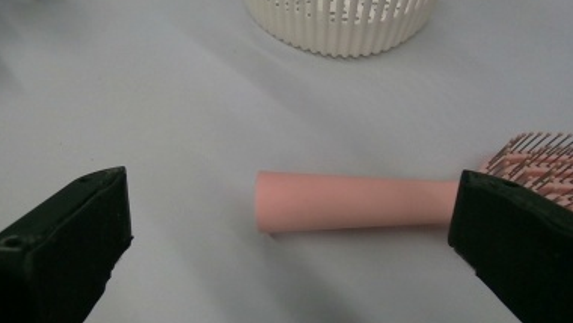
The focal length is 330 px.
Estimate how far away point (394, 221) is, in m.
0.15
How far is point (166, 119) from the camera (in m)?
0.22
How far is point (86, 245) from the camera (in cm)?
7.0
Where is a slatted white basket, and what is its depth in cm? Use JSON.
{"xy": [341, 12], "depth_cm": 19.5}
